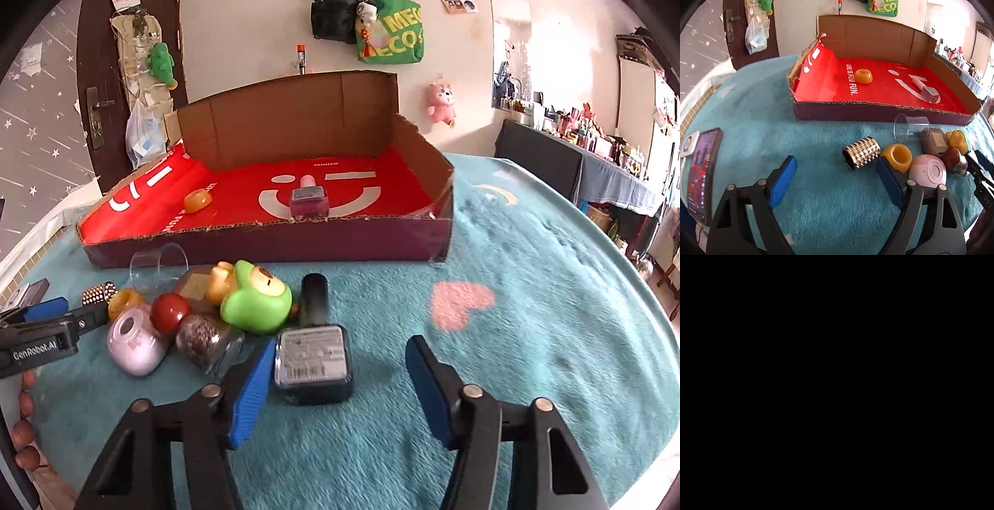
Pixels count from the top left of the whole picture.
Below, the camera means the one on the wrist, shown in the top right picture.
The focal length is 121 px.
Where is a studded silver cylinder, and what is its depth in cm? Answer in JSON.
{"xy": [861, 156], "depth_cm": 10.6}
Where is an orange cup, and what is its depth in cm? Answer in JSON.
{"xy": [898, 157], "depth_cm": 11.2}
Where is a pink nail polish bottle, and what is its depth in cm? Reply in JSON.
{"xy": [928, 91], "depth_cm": 18.6}
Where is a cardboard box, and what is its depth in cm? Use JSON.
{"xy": [876, 113], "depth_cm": 13.6}
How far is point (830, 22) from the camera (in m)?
0.238
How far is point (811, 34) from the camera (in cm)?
102.5
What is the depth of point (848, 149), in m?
0.110
